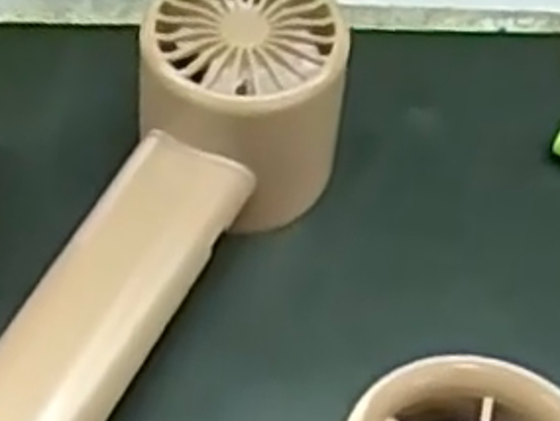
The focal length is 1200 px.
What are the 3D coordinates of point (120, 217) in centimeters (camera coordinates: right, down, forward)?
(-4.1, 0.2, 30.6)

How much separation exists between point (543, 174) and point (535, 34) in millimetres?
61

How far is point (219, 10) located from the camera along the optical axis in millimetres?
320

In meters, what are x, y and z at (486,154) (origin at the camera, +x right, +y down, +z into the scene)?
(0.061, -0.017, 0.366)

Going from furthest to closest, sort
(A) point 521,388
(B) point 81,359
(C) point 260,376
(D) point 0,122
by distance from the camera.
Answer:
(D) point 0,122 > (C) point 260,376 > (B) point 81,359 > (A) point 521,388

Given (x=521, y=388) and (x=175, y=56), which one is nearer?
(x=521, y=388)

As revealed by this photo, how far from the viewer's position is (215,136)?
0.317m

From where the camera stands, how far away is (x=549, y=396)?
0.259 meters

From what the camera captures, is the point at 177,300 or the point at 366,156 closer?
the point at 177,300

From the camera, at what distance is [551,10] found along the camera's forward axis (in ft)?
1.341

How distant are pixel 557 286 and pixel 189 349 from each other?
0.106 m

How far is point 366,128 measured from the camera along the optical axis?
368mm

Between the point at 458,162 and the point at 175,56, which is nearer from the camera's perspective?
the point at 175,56

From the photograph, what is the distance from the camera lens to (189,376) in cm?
31.7

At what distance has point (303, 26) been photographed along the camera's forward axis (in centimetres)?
32.1

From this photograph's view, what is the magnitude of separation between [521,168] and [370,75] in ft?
0.180

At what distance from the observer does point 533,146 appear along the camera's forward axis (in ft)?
1.210

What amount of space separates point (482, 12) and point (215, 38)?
0.411 feet

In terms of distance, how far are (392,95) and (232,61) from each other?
80 mm

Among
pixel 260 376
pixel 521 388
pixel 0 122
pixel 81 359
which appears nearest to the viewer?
pixel 521 388

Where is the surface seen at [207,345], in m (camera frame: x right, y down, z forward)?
(-0.019, 0.036, 0.323)

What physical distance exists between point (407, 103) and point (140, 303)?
4.79 inches

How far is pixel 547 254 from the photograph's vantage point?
352 millimetres
